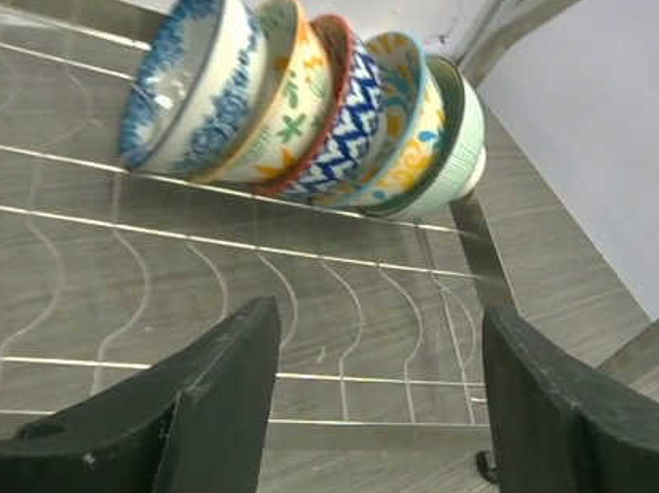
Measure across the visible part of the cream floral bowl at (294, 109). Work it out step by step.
Real span ≈ 9.0 cm
Opposite edges: (246, 180), (306, 22)
Span in the image = √((306 - 246)² + (180 - 22)²) = 169 px
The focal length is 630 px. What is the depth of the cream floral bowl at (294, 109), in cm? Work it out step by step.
Depth = focal length × real span / span in the image = 630 × 9.0 / 169 = 33.6 cm
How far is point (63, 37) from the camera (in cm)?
45.6
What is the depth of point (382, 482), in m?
0.345
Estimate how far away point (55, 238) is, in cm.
35.0
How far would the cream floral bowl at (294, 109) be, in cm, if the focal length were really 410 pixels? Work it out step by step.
Depth = focal length × real span / span in the image = 410 × 9.0 / 169 = 21.8 cm
